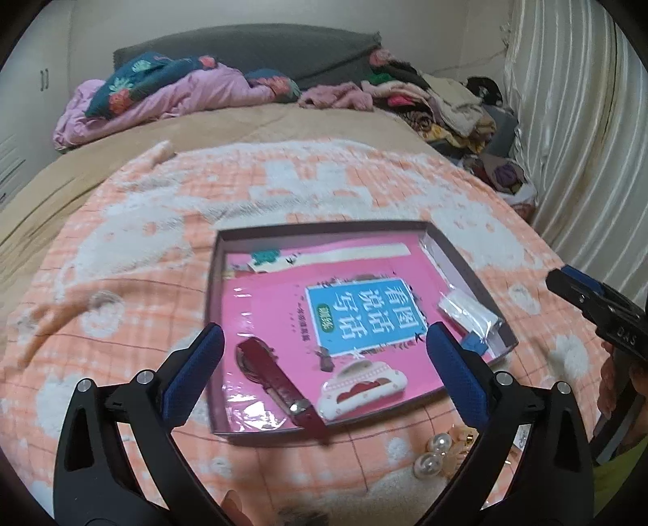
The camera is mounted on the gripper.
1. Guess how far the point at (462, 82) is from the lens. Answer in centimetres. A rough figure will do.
148cm
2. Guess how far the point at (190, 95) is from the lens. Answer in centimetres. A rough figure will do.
95cm
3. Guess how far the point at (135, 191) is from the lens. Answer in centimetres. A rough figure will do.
40cm
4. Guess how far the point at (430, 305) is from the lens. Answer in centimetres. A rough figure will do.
28cm
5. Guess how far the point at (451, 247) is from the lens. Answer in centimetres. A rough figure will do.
32cm
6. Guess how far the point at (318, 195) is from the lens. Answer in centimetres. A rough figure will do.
44cm
